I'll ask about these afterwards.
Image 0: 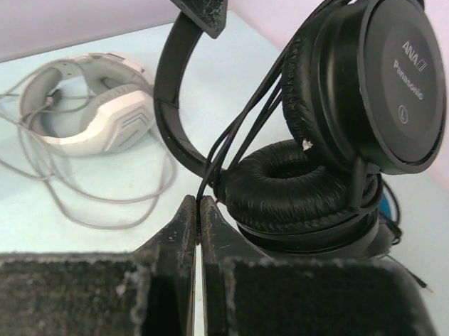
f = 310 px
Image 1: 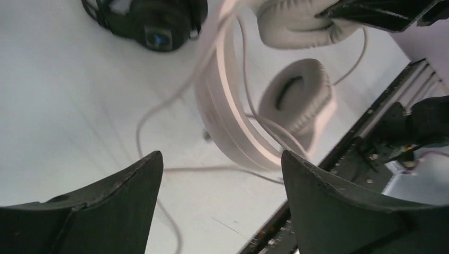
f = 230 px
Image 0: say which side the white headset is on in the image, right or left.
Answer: left
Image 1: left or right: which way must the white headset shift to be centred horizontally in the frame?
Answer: left
